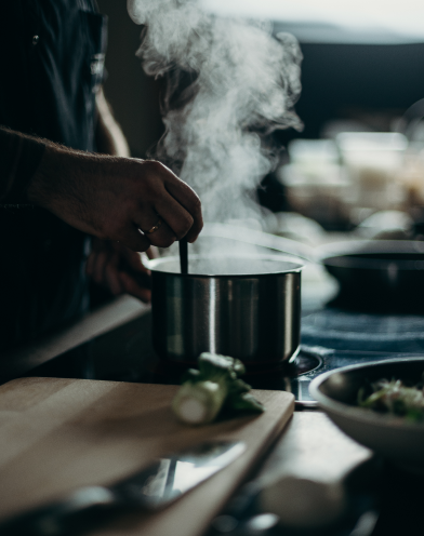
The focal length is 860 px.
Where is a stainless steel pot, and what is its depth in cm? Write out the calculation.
Location: (227, 308)
Opposite edges: (151, 306), (300, 309)
Span in the image = √((300 − 151)² + (309 − 306)²) = 149 px
Actual span ≈ 15.3 cm
Depth = focal length × actual span / span in the image = 860 × 15.3 / 149 = 88.3 cm
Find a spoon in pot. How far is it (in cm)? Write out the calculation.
Location: (184, 255)
Opposite edges: (183, 238), (184, 272)
Span in the image = √((184 − 183)² + (272 − 238)²) = 34 px
Actual span ≈ 3.8 cm
Depth = focal length × actual span / span in the image = 860 × 3.8 / 34 = 96.1 cm
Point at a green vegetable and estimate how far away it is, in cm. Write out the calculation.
Location: (213, 390)
Opposite edges: (172, 406), (241, 379)
Span in the image = √((241 − 172)² + (406 − 379)²) = 74 px
Actual span ≈ 6.7 cm
Depth = focal length × actual span / span in the image = 860 × 6.7 / 74 = 77.9 cm
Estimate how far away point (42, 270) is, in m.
1.154
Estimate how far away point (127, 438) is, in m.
0.751
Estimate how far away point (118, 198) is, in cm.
88.4
